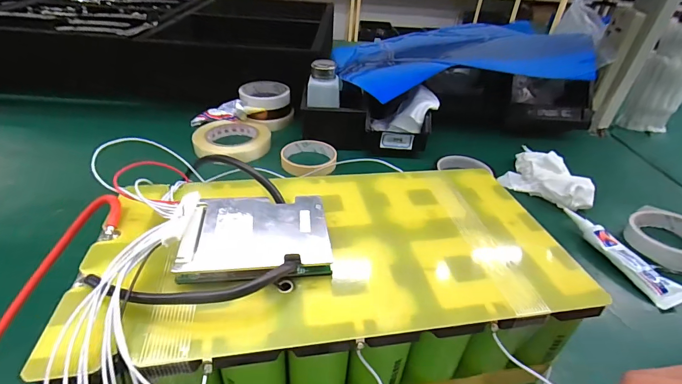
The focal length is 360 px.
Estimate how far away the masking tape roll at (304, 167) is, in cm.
56.0
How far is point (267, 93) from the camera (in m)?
0.65
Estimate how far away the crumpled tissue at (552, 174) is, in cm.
51.5
